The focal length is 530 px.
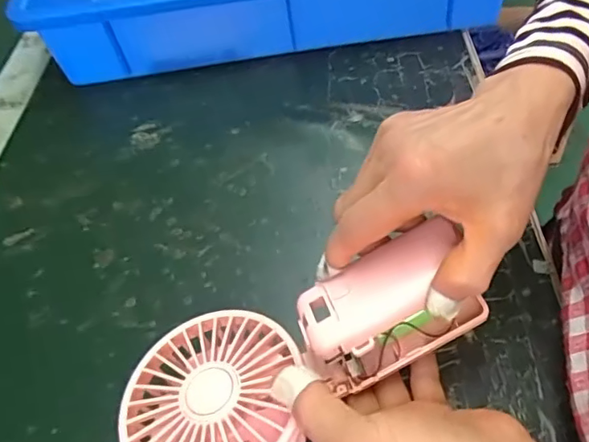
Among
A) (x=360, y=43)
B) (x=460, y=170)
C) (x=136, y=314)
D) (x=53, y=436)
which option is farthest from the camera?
(x=360, y=43)

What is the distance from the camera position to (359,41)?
0.496 meters

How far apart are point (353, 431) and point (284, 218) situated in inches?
7.62

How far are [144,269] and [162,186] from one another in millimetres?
77

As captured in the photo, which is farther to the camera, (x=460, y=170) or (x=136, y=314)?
(x=136, y=314)

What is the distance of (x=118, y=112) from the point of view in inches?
18.77

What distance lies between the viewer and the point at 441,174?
8.83 inches

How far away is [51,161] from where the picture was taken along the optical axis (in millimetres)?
447

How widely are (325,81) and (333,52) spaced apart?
42mm

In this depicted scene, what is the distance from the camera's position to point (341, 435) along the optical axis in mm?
216

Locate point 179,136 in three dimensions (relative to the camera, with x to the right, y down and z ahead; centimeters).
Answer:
(-9.0, -7.0, 44.9)

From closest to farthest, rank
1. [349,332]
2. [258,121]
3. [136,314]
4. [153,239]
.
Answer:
[349,332]
[136,314]
[153,239]
[258,121]

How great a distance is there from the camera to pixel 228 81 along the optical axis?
48.9 cm

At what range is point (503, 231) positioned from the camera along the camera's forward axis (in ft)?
0.740

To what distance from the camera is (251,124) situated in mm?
448

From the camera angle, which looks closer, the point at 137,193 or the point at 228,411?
the point at 228,411

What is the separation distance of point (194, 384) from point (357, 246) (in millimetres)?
102

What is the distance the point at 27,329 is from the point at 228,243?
12.8 centimetres

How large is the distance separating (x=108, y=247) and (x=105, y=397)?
0.348 ft

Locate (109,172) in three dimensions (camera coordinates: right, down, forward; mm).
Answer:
(-139, -39, 437)

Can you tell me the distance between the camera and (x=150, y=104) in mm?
474

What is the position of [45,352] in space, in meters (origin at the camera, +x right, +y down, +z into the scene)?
(-0.144, 0.077, 0.346)
